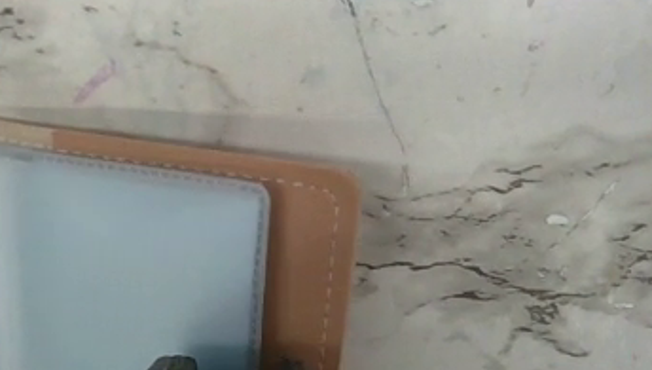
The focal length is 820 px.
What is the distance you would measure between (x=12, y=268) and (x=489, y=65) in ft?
0.324

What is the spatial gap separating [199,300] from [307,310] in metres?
0.021

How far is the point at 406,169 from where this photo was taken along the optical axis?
6.10 inches

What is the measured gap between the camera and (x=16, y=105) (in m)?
0.159

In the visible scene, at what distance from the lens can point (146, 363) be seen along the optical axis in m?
0.158

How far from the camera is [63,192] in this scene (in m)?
0.154

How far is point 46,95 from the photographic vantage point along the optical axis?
0.158 m

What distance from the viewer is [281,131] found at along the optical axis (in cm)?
15.6

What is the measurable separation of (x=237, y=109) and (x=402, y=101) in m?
0.030

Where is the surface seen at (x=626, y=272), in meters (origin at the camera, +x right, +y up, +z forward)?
(0.055, -0.016, 0.155)

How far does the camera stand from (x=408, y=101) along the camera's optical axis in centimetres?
15.3

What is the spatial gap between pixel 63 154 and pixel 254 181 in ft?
0.124

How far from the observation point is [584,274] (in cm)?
15.5

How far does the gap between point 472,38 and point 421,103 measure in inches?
0.55

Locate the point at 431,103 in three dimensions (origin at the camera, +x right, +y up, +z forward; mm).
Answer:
(19, 14, 152)

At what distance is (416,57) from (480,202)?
0.029m

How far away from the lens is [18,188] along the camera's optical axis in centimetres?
15.5

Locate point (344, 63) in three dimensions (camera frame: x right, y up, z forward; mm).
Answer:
(3, 22, 152)
